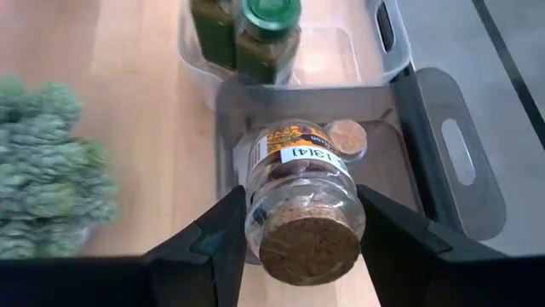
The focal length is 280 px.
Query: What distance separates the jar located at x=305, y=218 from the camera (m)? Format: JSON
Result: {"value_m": 0.08}
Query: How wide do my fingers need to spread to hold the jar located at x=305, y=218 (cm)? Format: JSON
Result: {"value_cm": 4}
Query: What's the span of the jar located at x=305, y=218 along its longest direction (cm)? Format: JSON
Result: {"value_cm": 6}
